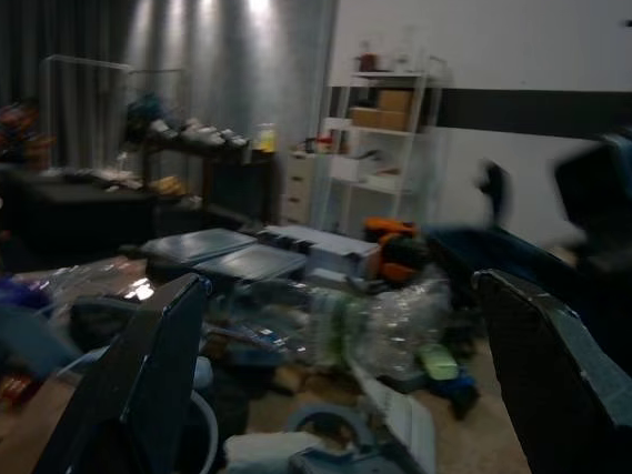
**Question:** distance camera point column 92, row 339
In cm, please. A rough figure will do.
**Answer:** 38 cm.

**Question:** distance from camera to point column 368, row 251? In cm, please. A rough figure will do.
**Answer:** 70 cm.

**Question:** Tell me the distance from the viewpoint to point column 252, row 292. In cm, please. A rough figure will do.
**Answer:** 48 cm.

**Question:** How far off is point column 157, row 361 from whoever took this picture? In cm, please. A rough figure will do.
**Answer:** 8 cm.

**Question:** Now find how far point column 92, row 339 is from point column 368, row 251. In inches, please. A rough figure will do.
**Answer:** 17 in.

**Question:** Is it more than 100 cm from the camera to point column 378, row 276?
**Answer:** No.

